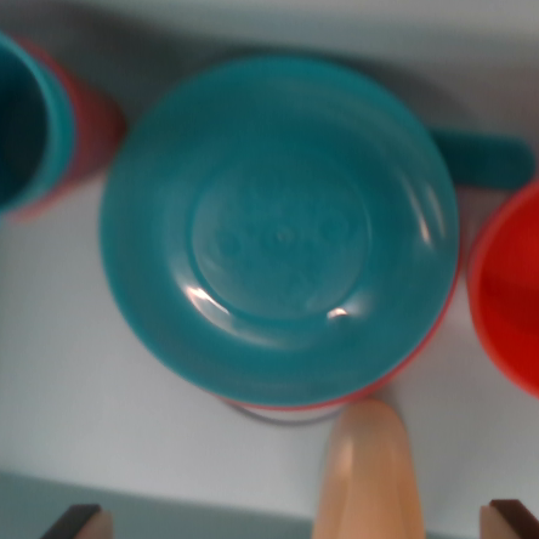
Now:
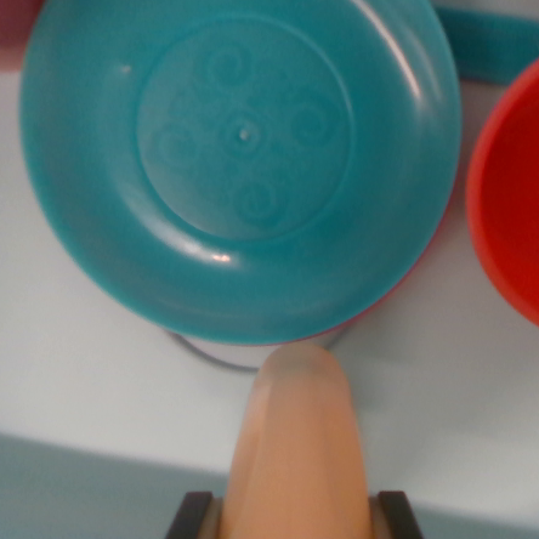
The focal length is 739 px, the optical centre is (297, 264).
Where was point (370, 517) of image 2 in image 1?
on the gripper
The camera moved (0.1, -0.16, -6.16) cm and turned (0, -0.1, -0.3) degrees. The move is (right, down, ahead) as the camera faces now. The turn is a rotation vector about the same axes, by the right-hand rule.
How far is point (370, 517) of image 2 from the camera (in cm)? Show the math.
In image 1: it moves with the camera, so can't triangulate
Depth ≈ 14.0 cm
